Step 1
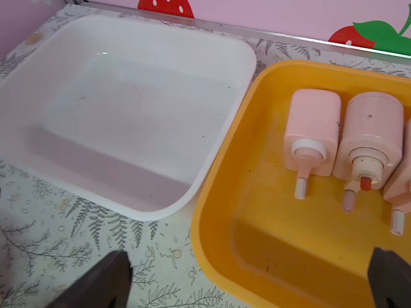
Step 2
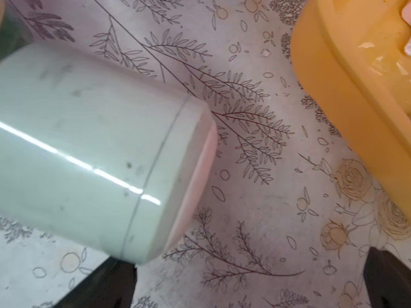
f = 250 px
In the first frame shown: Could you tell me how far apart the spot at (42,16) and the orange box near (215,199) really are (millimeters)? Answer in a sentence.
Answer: The distance separating the spot at (42,16) and the orange box near (215,199) is roughly 665 millimeters.
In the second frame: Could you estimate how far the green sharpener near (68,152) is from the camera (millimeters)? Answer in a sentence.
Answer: The distance from the camera to the green sharpener near (68,152) comes out to 78 millimeters.
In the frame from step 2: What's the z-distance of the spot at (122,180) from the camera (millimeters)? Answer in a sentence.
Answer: The range from the camera to the spot at (122,180) is 78 millimeters.
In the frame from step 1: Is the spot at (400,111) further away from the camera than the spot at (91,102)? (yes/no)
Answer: no
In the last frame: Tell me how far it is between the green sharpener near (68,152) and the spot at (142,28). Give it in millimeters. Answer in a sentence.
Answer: The 3D distance between the green sharpener near (68,152) and the spot at (142,28) comes to 120 millimeters.
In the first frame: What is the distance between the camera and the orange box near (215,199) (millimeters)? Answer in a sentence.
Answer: Seen from the camera, the orange box near (215,199) lies at a depth of 265 millimeters.
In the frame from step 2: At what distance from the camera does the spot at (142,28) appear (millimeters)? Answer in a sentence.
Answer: The scene depth at the spot at (142,28) is 170 millimeters.
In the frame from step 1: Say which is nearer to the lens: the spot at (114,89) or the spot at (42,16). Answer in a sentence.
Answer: Checking the spot at (114,89) against the spot at (42,16), the one with less depth is the spot at (114,89).
